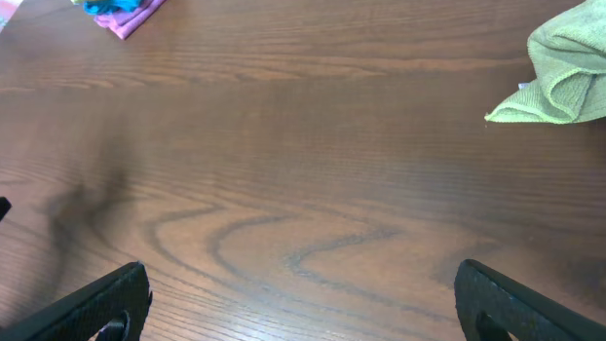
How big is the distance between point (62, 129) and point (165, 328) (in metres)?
0.402

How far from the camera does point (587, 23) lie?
266 millimetres

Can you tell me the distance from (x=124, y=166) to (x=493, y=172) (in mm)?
452

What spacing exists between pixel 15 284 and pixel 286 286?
0.393m

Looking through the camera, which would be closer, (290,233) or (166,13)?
(290,233)

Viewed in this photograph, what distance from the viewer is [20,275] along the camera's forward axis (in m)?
0.422

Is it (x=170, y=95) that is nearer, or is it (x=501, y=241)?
(x=501, y=241)

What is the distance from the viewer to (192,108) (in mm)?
442

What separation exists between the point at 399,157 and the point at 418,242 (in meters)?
0.086

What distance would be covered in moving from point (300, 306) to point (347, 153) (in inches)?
6.31

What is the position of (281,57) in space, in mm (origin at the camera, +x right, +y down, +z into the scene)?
(-30, -153, 427)

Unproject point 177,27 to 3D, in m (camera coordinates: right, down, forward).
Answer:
(-0.214, -0.244, 0.531)

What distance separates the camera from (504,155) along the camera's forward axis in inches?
11.46

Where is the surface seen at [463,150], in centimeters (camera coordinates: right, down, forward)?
(15.3, -1.9, 30.4)

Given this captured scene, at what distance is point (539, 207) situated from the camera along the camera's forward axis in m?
0.267

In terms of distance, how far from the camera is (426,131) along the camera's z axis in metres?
0.323

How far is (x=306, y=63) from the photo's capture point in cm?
40.9

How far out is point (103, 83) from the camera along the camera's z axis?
536 millimetres

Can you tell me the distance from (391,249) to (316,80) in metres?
0.221

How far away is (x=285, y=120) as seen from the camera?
38.4 cm

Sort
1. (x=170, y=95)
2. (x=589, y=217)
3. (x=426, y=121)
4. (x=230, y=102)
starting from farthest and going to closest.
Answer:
(x=170, y=95) > (x=230, y=102) > (x=426, y=121) > (x=589, y=217)

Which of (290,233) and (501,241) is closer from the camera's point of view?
(501,241)

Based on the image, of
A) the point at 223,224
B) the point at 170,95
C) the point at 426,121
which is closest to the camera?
the point at 426,121
